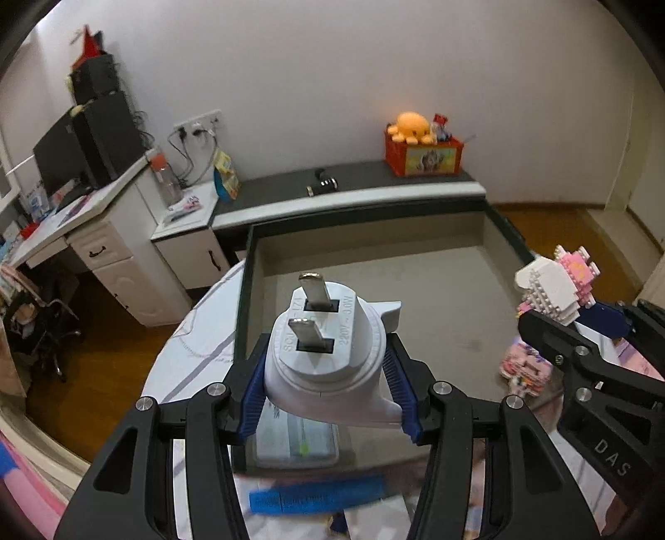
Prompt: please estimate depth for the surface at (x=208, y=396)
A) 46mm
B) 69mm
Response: B

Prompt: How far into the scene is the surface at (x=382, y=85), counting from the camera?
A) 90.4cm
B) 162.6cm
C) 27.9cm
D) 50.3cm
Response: A

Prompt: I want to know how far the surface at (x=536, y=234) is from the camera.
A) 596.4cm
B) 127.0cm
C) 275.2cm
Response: B

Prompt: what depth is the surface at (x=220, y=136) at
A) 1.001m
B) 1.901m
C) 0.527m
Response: A

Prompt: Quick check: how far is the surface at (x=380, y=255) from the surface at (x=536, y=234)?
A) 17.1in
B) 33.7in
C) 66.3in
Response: C

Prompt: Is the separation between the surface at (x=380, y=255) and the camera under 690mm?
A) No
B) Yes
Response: B

